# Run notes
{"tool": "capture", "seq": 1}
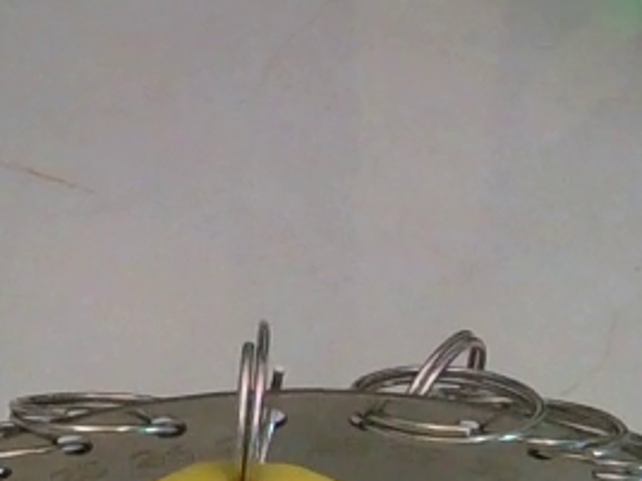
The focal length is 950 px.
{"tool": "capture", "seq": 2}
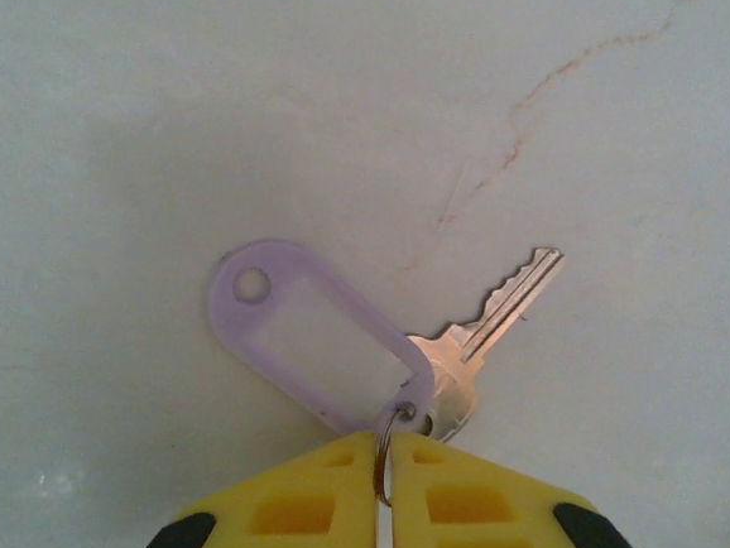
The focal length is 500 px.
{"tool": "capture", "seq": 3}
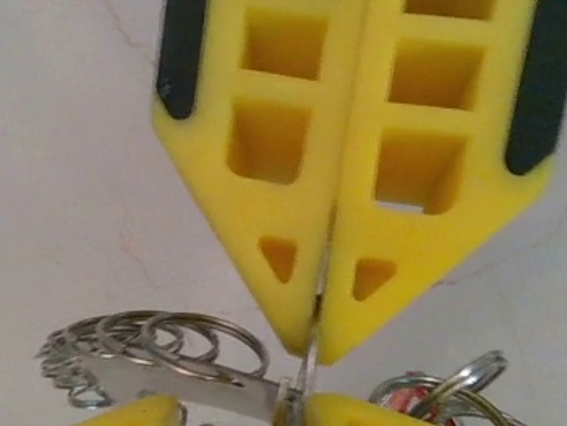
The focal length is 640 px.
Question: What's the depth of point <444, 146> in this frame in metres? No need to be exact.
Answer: 0.08m

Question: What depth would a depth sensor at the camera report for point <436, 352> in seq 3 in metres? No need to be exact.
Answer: 0.26m

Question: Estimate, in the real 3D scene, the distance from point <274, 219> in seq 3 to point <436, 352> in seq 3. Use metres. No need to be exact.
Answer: 0.20m

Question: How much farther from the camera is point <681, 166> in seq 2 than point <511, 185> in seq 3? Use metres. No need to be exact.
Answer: 0.03m

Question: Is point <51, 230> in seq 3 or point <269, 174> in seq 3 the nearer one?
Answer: point <269, 174> in seq 3

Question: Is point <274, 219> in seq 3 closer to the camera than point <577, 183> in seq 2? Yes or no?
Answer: yes

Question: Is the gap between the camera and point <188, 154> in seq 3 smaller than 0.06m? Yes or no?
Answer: no

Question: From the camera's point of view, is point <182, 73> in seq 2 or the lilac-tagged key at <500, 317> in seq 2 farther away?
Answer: the lilac-tagged key at <500, 317> in seq 2

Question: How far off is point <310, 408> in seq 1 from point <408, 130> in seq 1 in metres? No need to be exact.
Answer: 0.23m

